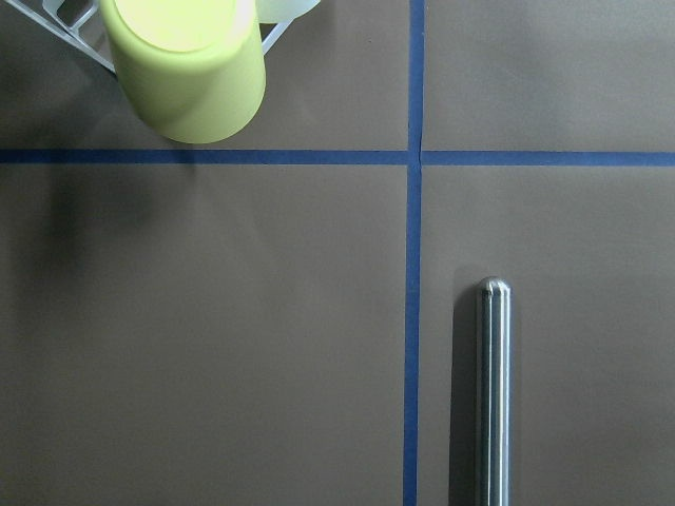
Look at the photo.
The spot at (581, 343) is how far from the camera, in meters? The spot at (581, 343) appears at a camera distance of 0.344 meters.
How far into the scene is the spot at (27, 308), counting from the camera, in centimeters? From the viewpoint of this photo, the spot at (27, 308) is 34.0 centimeters away.
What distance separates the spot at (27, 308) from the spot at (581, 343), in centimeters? The actual distance between the spot at (27, 308) and the spot at (581, 343) is close to 38.7 centimeters.
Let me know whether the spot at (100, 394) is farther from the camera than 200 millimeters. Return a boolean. True
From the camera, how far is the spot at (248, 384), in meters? The distance from the camera to the spot at (248, 384) is 0.344 meters.
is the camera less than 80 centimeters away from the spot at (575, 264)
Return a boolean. True
